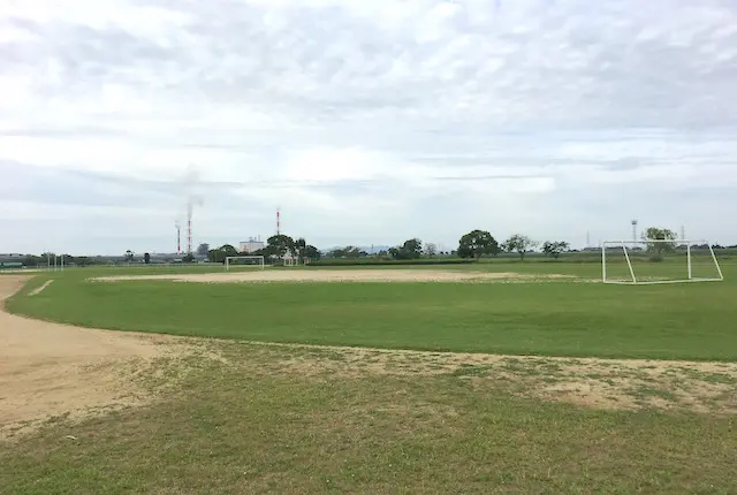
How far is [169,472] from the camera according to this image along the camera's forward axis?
197 inches

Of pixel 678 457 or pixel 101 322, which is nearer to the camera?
pixel 678 457

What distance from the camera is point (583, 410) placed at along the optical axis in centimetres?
685

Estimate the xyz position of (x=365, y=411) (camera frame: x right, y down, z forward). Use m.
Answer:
(-0.03, 1.94, 6.93)

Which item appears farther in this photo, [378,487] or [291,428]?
[291,428]

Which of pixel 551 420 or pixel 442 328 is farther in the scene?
pixel 442 328

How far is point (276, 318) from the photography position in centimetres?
1788

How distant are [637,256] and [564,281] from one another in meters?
7.66

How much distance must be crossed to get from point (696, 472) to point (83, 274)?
235ft

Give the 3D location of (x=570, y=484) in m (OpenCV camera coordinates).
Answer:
(1.61, 1.89, 4.66)

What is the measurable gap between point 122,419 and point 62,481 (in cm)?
191

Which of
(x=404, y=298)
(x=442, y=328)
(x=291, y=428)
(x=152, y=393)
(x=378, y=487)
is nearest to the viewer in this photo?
(x=378, y=487)

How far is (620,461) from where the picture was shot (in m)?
5.13

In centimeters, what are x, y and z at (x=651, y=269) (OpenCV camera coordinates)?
(2032, 161, 4203)

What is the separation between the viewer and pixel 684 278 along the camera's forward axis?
3597 cm

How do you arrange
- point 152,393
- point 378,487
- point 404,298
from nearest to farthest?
point 378,487
point 152,393
point 404,298

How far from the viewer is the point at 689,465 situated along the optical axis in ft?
16.4

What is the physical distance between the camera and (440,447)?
18.3ft

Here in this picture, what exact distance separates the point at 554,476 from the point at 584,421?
172 centimetres

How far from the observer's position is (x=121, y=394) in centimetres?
810

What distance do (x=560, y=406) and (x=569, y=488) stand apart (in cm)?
253

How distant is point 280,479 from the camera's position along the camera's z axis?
486 centimetres

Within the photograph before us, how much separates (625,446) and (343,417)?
296 centimetres
